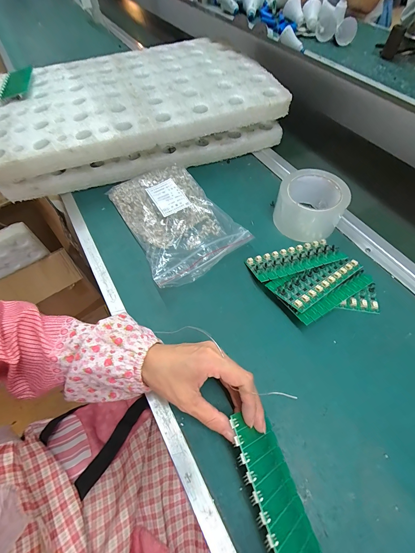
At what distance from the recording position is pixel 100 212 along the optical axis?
0.461 m

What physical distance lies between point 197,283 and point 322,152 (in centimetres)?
43.0

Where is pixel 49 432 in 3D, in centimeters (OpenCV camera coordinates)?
(-23.2, 23.0, 37.0)

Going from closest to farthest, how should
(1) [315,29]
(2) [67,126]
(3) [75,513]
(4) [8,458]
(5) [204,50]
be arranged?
(4) [8,458] < (3) [75,513] < (2) [67,126] < (5) [204,50] < (1) [315,29]

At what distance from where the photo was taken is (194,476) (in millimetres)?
252

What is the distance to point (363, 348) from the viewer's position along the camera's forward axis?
324 mm

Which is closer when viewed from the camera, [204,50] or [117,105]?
[117,105]

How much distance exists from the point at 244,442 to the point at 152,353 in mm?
122

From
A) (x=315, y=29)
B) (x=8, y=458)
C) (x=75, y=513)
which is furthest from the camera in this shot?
(x=315, y=29)

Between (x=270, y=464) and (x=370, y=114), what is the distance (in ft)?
2.034

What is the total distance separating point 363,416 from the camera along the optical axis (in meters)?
0.284

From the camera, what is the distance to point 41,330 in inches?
11.49

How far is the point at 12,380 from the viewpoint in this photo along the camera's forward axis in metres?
0.290

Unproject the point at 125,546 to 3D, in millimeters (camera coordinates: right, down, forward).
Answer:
(-96, 316, 295)

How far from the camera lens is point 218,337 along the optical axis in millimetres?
334

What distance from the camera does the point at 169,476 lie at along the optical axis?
1.196 ft

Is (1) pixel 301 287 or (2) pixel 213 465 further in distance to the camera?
(1) pixel 301 287

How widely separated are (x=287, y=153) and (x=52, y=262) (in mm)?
767

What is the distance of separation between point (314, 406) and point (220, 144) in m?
0.479

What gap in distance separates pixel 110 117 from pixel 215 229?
0.285 m

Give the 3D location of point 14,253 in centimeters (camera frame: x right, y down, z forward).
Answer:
(-55.4, -6.6, 72.3)

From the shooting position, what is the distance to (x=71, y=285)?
33.04 inches

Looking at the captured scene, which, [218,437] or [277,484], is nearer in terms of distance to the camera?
[277,484]
